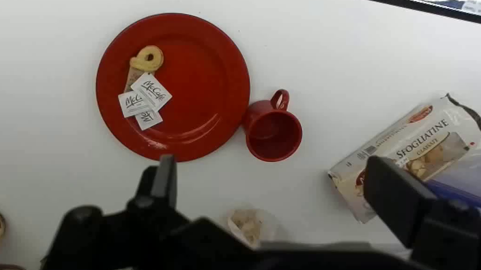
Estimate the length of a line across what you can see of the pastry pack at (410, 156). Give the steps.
True size ≈ 11.3 cm
Edges: (389, 126), (426, 179)
Size in the image = √((426 − 389)² + (179 − 126)²) = 65 px
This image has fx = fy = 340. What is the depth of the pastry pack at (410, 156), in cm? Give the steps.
Distance = focal length × true size / size in the image = 340 × 11.3 / 65 = 59.1 cm
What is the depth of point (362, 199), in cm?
61.7
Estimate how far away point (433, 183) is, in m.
0.682
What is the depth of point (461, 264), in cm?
8.4
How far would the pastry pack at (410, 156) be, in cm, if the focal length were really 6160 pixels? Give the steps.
Distance = focal length × true size / size in the image = 6160 × 11.3 / 65 = 1070.9 cm
